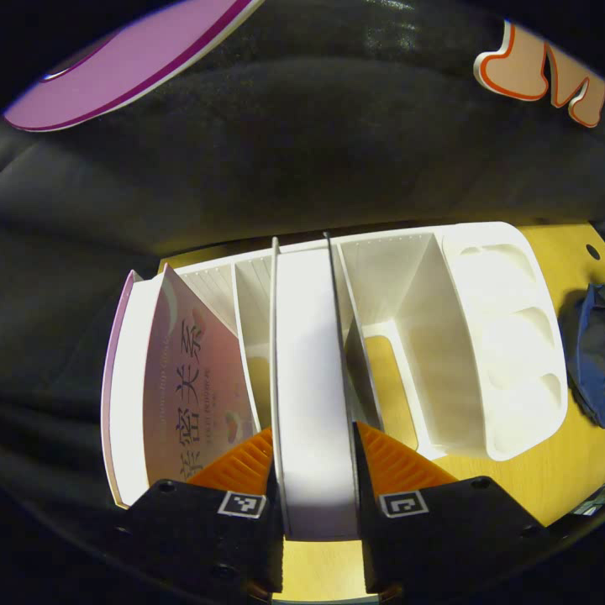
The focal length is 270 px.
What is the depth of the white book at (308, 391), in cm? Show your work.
Actual size ≈ 3.3 cm
Edges: (272, 395), (346, 388)
Apparent size = √((346 − 272)² + (395 − 388)²) = 74 px
Distance from the camera = focal length × actual size / apparent size = 270 × 3.3 / 74 = 12.0 cm
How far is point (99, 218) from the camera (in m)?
0.215
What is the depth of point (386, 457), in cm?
9.7
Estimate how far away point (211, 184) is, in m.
0.230
